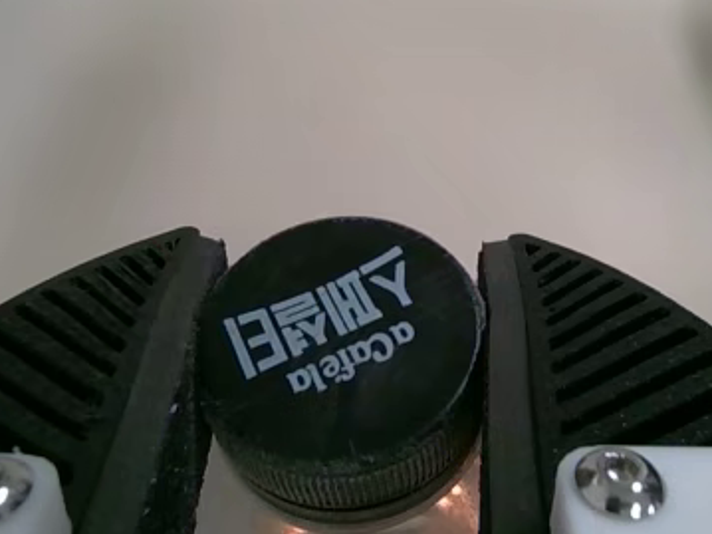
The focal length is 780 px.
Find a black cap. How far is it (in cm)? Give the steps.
Position in the image: (342, 330)
Opposite edges: (341, 219), (341, 513)
Span in pixels = 513 - 219 = 294 px
Physical span: about 4.1 cm
Depth = focal length * physical span / span in pixels = 780 * 4.1 / 294 = 10.9 cm
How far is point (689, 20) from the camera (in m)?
0.44
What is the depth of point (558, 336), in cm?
9.8
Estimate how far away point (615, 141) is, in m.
0.37
